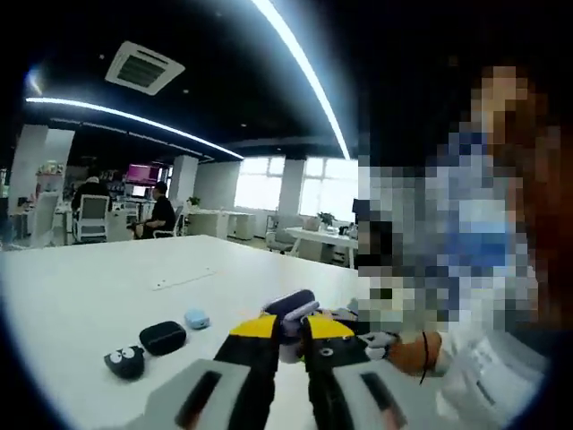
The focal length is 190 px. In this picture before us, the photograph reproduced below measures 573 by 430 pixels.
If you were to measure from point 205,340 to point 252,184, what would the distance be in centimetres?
541.0

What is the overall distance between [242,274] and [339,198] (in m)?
4.455

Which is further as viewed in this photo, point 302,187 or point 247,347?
point 302,187

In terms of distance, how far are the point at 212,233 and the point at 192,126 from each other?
2.457 metres

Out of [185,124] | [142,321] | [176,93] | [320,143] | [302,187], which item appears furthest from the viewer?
[302,187]

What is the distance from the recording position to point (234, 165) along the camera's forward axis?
214.95 inches

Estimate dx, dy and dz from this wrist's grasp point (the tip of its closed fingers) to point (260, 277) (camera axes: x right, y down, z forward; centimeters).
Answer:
(-7.2, 7.1, 32.6)

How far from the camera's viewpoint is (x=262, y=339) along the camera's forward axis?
0.081 meters

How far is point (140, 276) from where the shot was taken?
1.002 ft

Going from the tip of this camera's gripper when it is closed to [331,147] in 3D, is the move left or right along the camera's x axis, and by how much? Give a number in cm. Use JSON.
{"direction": "right", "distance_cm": 99.2}

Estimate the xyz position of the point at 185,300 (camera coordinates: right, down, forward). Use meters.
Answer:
(-0.181, 0.125, 0.273)

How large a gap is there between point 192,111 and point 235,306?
3.698 m

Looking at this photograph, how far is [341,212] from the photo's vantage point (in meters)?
4.577

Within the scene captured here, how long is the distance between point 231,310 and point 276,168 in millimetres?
5186

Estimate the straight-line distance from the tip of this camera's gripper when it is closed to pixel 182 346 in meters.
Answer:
0.159

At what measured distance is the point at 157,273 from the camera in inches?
13.59

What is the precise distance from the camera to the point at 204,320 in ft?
0.731

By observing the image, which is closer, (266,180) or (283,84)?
(283,84)

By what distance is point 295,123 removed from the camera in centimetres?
324.3

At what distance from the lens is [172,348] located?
14.9 centimetres

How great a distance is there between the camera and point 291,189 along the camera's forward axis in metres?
4.972

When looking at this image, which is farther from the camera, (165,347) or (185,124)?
(185,124)

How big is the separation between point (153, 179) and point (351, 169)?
14.364ft

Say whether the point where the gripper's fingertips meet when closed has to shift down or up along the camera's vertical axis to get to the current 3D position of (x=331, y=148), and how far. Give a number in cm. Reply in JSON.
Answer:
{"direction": "up", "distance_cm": 197.1}

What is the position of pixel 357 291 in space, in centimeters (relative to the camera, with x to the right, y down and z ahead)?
(16.0, 15.1, 41.2)

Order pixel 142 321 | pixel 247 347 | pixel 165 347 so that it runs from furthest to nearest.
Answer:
pixel 142 321
pixel 165 347
pixel 247 347

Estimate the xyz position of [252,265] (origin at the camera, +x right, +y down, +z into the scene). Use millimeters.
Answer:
(-109, 109, 536)
